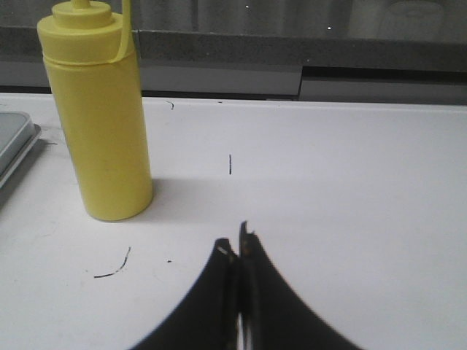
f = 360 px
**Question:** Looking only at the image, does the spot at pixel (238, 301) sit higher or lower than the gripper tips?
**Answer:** lower

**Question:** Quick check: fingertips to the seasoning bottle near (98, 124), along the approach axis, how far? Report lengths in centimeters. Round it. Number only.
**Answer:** 16

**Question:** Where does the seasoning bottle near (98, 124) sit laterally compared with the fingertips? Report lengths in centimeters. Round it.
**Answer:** left 10

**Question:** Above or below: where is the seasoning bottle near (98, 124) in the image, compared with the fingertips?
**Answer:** above

